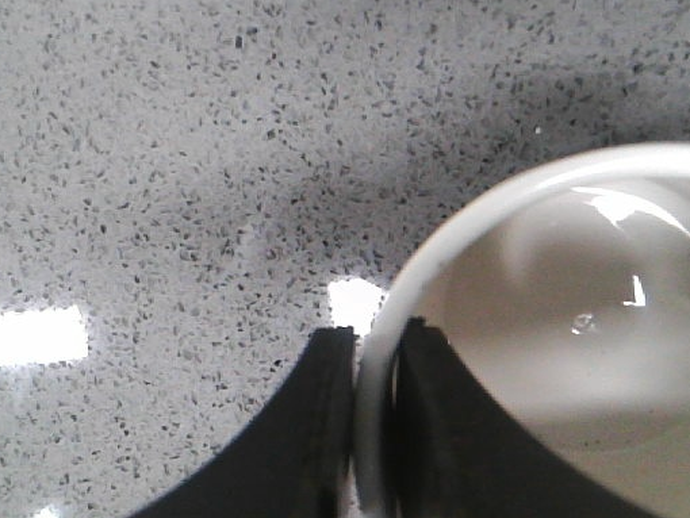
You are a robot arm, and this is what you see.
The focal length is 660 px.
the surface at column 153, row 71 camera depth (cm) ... 20
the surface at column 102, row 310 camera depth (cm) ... 22
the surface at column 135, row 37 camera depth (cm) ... 20
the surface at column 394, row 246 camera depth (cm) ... 19
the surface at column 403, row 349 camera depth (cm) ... 11
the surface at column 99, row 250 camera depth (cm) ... 22
